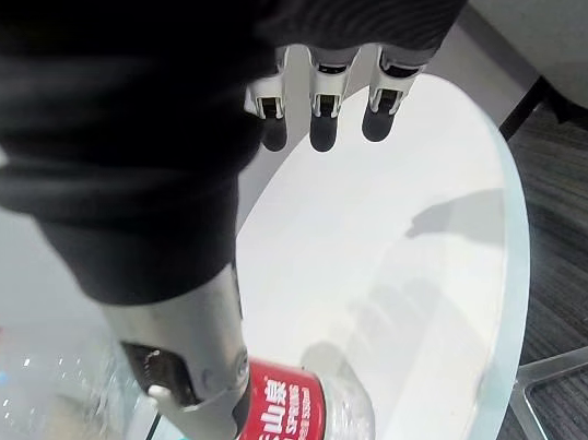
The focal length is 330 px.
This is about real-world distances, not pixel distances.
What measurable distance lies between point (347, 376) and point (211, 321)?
0.191 meters

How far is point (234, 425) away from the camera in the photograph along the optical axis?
88mm

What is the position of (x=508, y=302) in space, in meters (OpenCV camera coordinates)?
(0.106, 0.041, 0.162)

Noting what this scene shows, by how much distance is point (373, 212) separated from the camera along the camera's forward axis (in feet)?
0.995

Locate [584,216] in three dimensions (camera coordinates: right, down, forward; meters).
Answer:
(0.662, -0.008, 0.740)

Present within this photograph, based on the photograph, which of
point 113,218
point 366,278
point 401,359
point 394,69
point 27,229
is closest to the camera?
point 113,218

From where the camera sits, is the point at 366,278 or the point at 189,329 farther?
the point at 366,278

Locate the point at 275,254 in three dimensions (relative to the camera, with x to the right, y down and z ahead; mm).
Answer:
(-26, 51, 483)

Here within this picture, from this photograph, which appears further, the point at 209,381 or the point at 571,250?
the point at 571,250

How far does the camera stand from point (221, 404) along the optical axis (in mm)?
80

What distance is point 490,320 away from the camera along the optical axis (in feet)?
0.530

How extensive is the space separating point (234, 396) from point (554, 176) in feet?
3.292

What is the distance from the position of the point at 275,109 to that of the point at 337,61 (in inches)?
1.73

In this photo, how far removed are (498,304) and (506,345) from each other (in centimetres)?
1.9

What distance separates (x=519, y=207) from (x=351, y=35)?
17.0cm

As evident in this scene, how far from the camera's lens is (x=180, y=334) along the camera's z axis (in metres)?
0.067

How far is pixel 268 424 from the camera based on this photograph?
0.160 meters

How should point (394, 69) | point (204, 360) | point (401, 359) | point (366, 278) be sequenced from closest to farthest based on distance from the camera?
point (204, 360)
point (394, 69)
point (401, 359)
point (366, 278)

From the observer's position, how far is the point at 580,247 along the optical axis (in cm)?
71.5

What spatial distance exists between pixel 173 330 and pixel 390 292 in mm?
195

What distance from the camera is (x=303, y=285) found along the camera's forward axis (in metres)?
0.363

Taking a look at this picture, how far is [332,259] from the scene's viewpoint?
331mm

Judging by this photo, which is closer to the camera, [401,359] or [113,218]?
[113,218]
